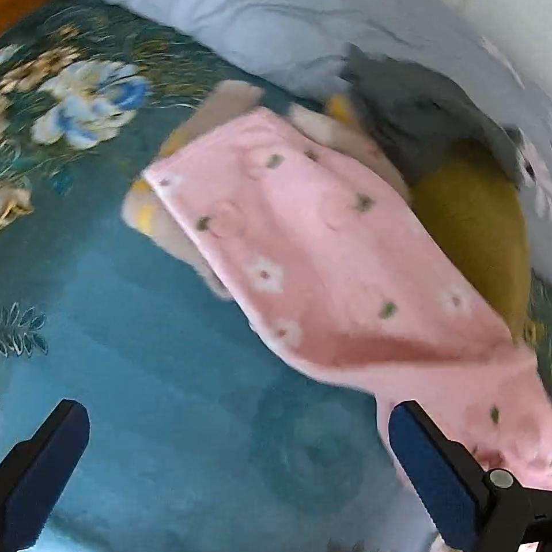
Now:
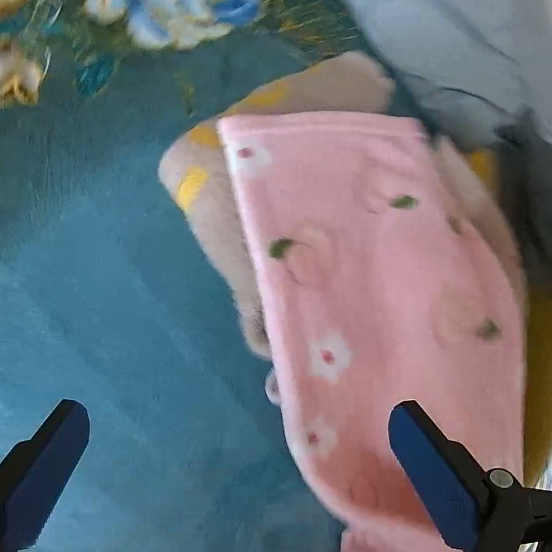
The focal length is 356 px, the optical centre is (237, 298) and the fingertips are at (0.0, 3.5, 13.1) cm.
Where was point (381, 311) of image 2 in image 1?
[288, 231]
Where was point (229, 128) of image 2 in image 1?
[150, 173]
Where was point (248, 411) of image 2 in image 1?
[246, 347]
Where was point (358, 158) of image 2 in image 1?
[235, 150]
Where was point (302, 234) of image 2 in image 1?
[216, 211]
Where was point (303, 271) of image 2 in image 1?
[223, 230]
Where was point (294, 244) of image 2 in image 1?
[211, 218]
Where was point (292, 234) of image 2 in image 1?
[208, 213]
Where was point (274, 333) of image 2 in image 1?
[221, 274]
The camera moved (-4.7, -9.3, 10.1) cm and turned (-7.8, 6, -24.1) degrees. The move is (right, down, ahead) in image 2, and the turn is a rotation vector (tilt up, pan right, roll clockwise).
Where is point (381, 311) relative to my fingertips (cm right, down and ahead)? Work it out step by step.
In image 1: (288, 231)
Lens distortion: small
With the camera's turn undone = (288, 231) rotated by (7.8, -6, 24.1) degrees = (286, 202)
Parallax in y = 202 - 311 = -109 px
Pixels from centre = 202 - 298 = -96 px
Depth = (focal length * move down - pixels from centre * move ahead) / parallax = (356 * (-9.3) - (-96) * 10.1) / (-109) = (-3310.8 - (-969.6)) / (-109) = -2341.2 / (-109) = 21.5 cm
Right of the camera ≈ 9.2 cm
Down from the camera ≈ 0.8 cm
From the fingertips = (right, down, depth) - fingertips = (9.2, 0.8, 21.5) - (0.0, 3.5, 13.1) = (9.2, -2.7, 8.4) cm
Between the fingers? no
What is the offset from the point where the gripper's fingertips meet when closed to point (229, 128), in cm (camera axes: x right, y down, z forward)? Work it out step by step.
In image 1: (150, 173)
Lens distortion: large, but it has little effect on this depth
With the camera's turn undone = (150, 173) rotated by (7.8, -6, 24.1) degrees = (179, 77)
Parallax in y = 77 - 128 = -51 px
Pixels from centre = 77 - 298 = -221 px
Depth = (focal length * move down - pixels from centre * move ahead) / parallax = (356 * (-9.3) - (-221) * 10.1) / (-51) = (-3310.8 - (-2232.1)) / (-51) = -1078.7 / (-51) = 21.2 cm
Right of the camera ≈ -0.5 cm
Down from the camera ≈ -11.0 cm
From the fingertips = (right, down, depth) - fingertips = (-0.5, -11.0, 21.2) - (0.0, 3.5, 13.1) = (-0.5, -14.5, 8.1) cm
Between the fingers? no
